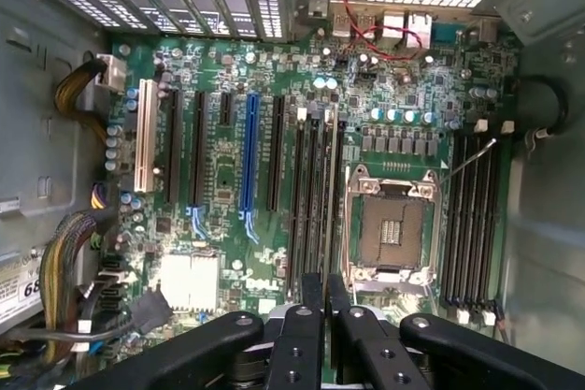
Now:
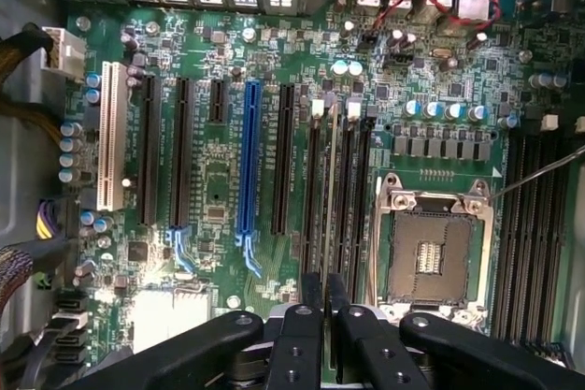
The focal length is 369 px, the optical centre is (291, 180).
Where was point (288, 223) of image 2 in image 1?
[279, 203]
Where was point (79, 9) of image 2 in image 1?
[121, 38]
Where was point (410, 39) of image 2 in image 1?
[373, 61]
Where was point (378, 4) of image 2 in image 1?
[348, 35]
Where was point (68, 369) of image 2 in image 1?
[110, 315]
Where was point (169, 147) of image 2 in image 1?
[189, 144]
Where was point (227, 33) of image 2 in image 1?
[234, 56]
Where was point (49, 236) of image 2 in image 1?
[102, 207]
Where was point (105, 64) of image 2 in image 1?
[141, 81]
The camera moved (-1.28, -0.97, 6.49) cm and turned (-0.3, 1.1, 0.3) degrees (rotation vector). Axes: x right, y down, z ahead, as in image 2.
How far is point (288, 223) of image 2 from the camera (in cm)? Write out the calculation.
Match in image 1: (279, 203)
Lens distortion: small
Corrected for the turn = (279, 203) rotated by (0.3, -1.1, -0.3) degrees = (272, 201)
Disparity in y = 201 − 223 = -22 px
Pixels from centre = 201 − 180 = 21 px
Depth = (focal length × move down − pixels from centre × move ahead) ÷ disparity = (369 × (-0.97) − 21 × 6.49) ÷ (-22) = (-357.93 − 136.29) ÷ (-22) = -494.22 ÷ (-22) = 22.5 cm
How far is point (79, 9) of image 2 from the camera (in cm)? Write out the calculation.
Match in image 1: (121, 38)
Lens distortion: small
Corrected for the turn = (121, 38) rotated by (0.3, -1.1, -0.3) degrees = (111, 35)
Disparity in x = 111 − 79 = 32 px
Pixels from centre = 111 − 291 = -180 px
Depth = (focal length × move right − pixels from centre × move ahead) ÷ disparity = (369 × (-1.28) − (-180) × 6.49) ÷ 32 = (-472.32 − (-1168.2)) ÷ 32 = 695.88 ÷ 32 = 21.7 cm
